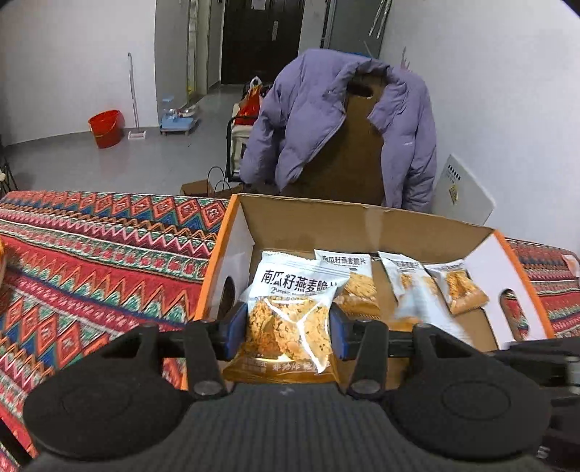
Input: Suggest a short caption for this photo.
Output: Gripper handling packets at a box
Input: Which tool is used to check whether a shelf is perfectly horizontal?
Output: A spirit level
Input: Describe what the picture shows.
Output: A black gripper holds a clear packet of brownish food above an open cardboard box with more packets inside, on a table with a patterned cloth.
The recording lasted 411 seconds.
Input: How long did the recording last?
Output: 411 seconds
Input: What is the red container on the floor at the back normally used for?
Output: It is normally used for holding or carrying things such as water.
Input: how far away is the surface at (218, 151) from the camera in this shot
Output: 2.05 m
